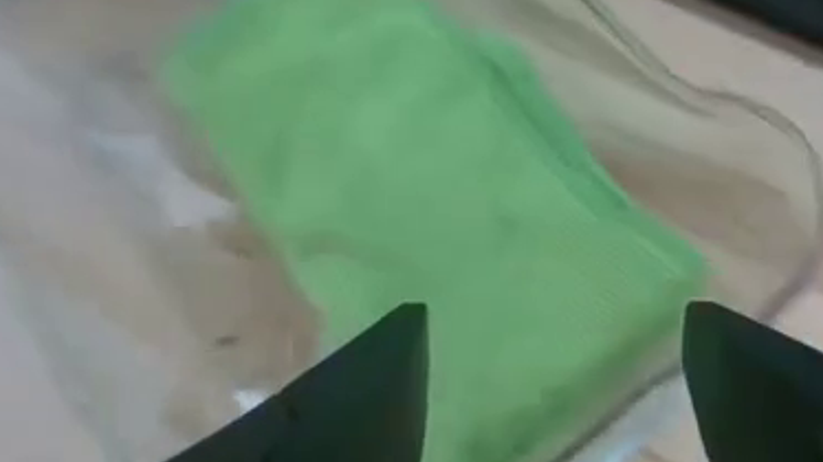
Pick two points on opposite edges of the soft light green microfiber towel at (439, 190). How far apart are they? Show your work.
Physical span: about 11.7 cm
Edges: (307, 293), (554, 102)
Apparent span = sqrt((554 - 307)^2 + (293 - 102)^2) = 312 px
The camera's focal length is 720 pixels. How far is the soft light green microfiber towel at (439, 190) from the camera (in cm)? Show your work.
Distance from the camera = focal length * physical span / apparent span = 720 * 11.7 / 312 = 27.0 cm
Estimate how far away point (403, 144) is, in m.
0.257
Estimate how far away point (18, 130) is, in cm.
28.2
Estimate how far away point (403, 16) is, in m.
0.273
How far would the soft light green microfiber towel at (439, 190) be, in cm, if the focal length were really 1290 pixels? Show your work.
Distance from the camera = focal length * physical span / apparent span = 1290 * 11.7 / 312 = 48.4 cm
